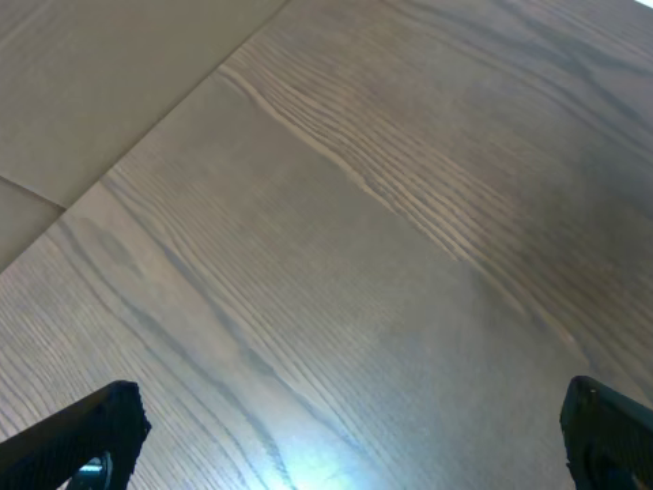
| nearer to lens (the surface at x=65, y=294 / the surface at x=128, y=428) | the surface at x=128, y=428 |
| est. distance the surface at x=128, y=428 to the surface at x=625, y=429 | 0.095 meters |
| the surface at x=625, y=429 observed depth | 0.070 meters |
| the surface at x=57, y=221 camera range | 0.523 meters |
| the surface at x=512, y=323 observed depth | 0.383 meters |
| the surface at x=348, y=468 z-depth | 0.373 meters |
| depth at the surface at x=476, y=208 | 0.423 meters |
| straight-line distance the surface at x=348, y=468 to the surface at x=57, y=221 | 0.425 meters |
